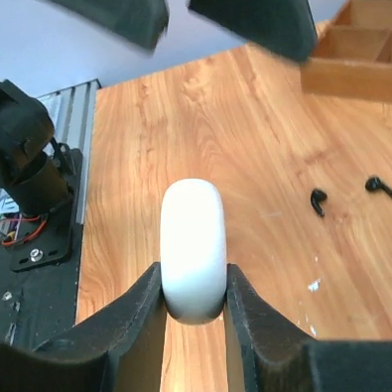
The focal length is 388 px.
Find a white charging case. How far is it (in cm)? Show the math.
Position in the image: (192, 235)
Edge pixels: (193, 179), (193, 324)
Size in pixels = 324 - 179 = 145 px
True size ~ 4.6 cm
Distance = focal length * true size / size in pixels = 388 * 4.6 / 145 = 12.3 cm
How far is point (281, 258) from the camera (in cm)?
36.4
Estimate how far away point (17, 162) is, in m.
0.384
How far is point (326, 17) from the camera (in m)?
0.657
